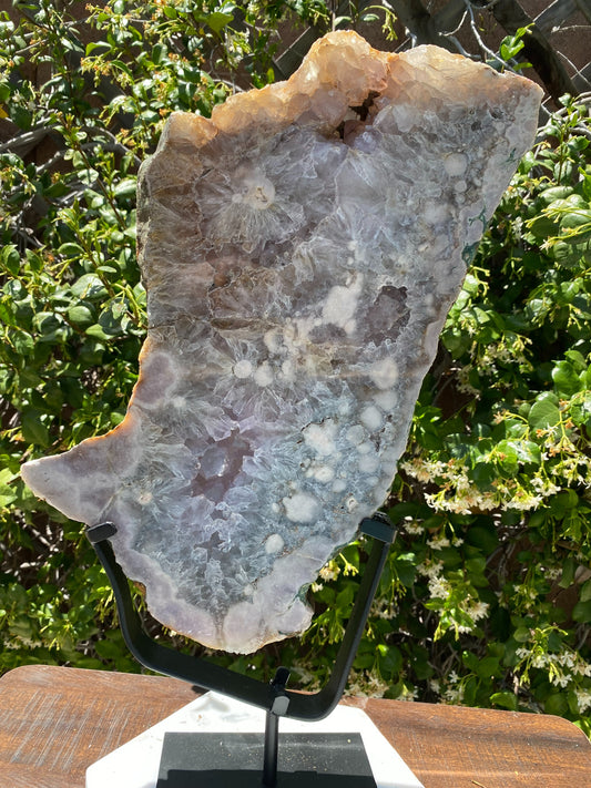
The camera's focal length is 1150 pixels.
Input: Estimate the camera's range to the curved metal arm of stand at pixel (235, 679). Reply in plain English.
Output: 69 cm from the camera.
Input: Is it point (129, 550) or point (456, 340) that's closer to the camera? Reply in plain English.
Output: Pretty sure it's point (129, 550).
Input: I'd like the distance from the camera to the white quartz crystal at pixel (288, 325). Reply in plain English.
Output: 63 cm or so.
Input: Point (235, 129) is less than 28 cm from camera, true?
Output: nope
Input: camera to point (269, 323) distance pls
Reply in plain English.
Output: Point (269, 323) sits about 63 cm away.
